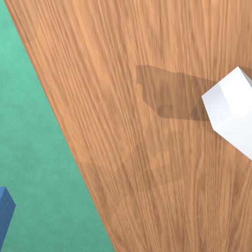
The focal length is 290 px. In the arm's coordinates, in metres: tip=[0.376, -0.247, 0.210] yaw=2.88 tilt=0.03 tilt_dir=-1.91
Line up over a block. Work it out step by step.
Block: at (245, 115)
Going straight down, the gripper lands at: (135, 49)
Offset right in the picture ≈ 0.073 m
Offset up in the picture ≈ -0.030 m
Picture right, in the arm's axes = (cos(yaw), sin(yaw)) = (cos(2.88), sin(2.88)) = (-0.966, 0.259)
Picture up, in the arm's axes = (-sin(yaw), cos(yaw)) = (-0.259, -0.966)
Move = offset right · picture right + offset up · picture up = 0.073 · (-0.966, 0.259) + (-0.030) · (-0.259, -0.966) = (-0.063, 0.048) m
Target = tip + move = (0.376, -0.247) + (-0.063, 0.048) = (0.313, -0.199) m
Distance to move = √((-0.063)² + 0.048²) = 0.079 m
Lined up before the move (within 0.02 m)? 0.079 ≥ 0.02, so no
